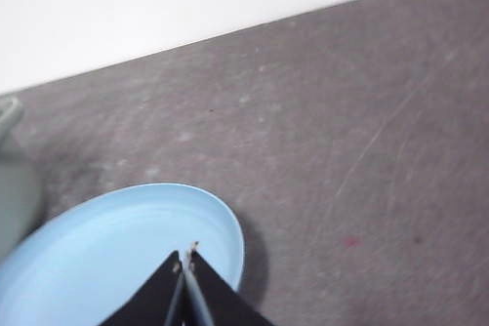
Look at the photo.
**Question:** Side offset from my fingertips to the blue plate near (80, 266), in m? Round it.
**Answer:** left: 0.08

**Question:** you need to point at the blue plate - up or down in your camera picture?
**Answer:** down

**Question:** How far must you still advance to be level with the blue plate, in m? Round it. Digits only.
**Answer:** 0.18

